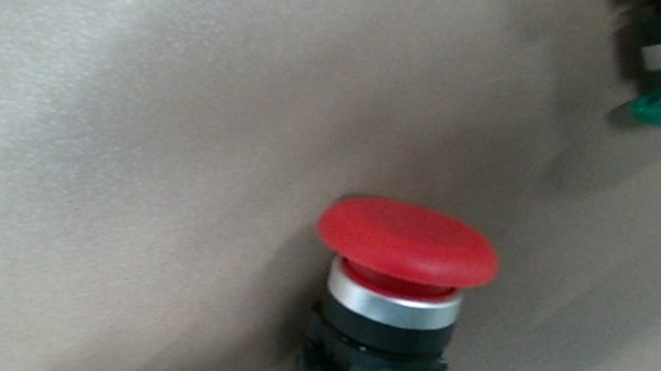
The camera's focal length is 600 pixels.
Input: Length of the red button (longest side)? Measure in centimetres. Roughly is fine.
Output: 4 cm
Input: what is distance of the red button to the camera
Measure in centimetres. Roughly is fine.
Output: 12 cm
